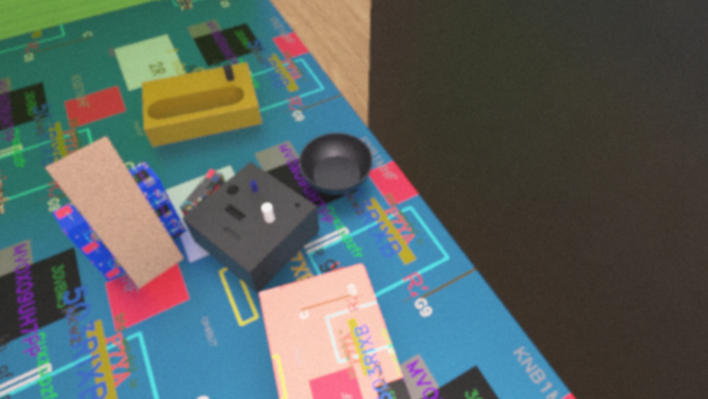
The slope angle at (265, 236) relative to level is 0 deg.
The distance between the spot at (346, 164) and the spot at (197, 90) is 25.3 cm.
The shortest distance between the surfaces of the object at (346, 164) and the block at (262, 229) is 3.2 cm.
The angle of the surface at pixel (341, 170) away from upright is 90 deg.
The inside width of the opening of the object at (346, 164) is 9.4 cm.
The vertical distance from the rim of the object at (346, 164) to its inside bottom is 3.0 cm.
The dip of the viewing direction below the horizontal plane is 55 deg.
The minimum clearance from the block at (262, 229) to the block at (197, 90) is 11.6 cm.
